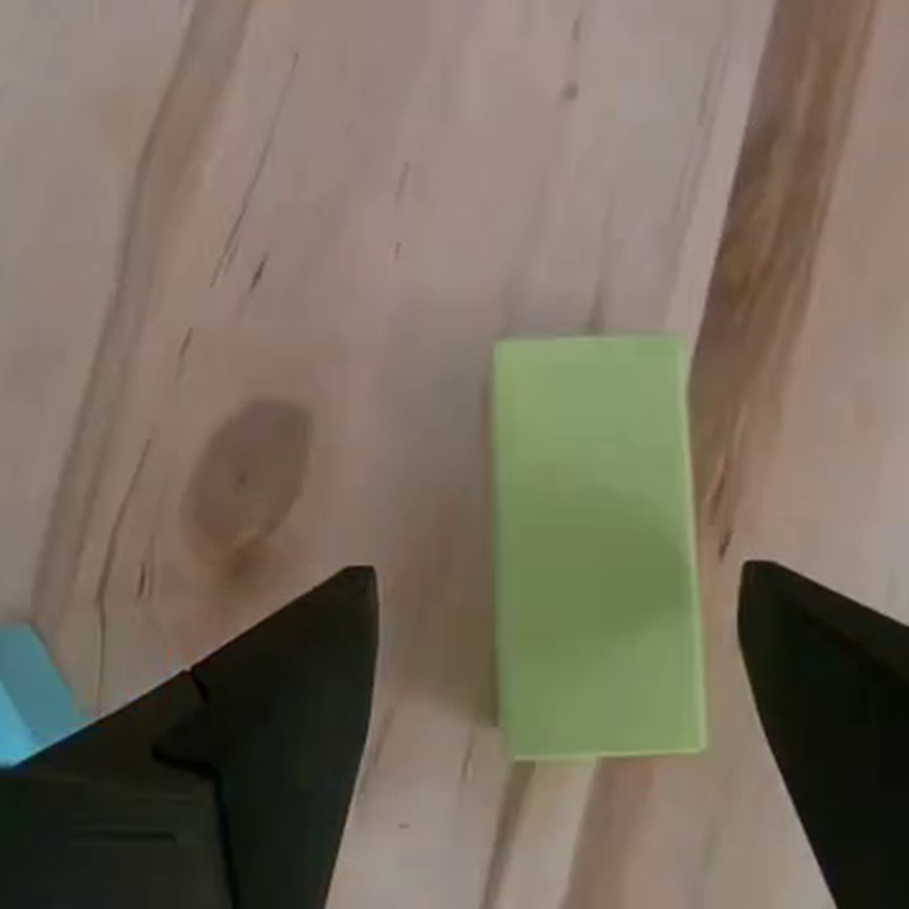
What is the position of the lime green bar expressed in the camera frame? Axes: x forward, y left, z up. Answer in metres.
(0.119, -0.016, -0.013)
